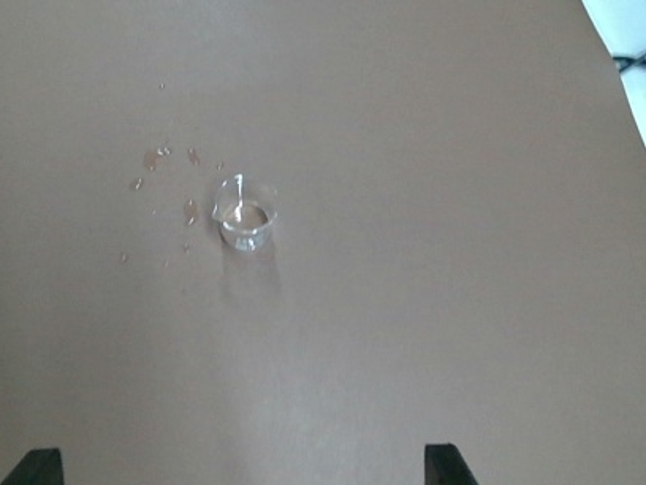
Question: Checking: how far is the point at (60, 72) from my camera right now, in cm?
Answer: 56.0 cm.

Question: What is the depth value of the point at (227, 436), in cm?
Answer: 49.1 cm.

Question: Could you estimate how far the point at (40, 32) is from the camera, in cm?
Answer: 56.9 cm.

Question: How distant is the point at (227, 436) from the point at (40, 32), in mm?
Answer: 415 mm.

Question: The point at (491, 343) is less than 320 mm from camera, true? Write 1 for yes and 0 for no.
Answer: 0

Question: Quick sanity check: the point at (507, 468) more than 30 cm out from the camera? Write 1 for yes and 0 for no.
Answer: 1

